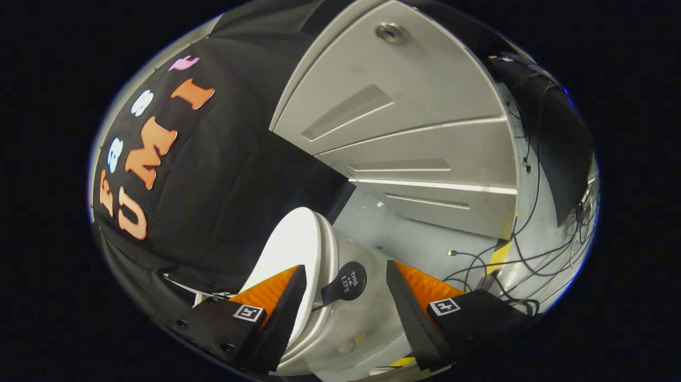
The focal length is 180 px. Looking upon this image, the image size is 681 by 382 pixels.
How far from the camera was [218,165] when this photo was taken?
83.8 cm

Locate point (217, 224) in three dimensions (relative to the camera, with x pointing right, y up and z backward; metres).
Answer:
(-0.779, -0.233, -0.902)

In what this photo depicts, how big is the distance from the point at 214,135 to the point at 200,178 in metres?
0.299

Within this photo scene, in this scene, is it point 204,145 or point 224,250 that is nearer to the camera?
point 204,145

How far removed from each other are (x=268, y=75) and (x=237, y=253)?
1410 millimetres

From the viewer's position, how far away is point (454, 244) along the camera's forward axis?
1.422 ft

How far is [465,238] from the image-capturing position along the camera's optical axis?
1.365 feet

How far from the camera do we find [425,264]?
0.468m

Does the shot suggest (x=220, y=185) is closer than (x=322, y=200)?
Yes

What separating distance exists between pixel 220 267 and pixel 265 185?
809 mm

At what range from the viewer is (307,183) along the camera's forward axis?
1.199 metres

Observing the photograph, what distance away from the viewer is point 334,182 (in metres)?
1.313

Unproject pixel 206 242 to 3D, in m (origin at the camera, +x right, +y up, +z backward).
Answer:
(-0.894, -0.381, -0.871)

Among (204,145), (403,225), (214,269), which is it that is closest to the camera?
(403,225)

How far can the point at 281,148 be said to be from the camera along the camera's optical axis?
1037 millimetres

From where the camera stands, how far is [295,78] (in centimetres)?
17.0

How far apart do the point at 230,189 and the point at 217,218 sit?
23.0cm

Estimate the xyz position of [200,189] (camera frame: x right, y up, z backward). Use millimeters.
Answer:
(-823, 23, -797)

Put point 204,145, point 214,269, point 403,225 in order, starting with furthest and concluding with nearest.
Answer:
point 214,269 > point 204,145 > point 403,225

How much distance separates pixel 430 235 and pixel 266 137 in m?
1.032

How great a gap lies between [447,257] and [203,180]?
1224mm

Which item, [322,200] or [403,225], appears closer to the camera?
[403,225]

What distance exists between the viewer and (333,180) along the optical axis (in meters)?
1.305
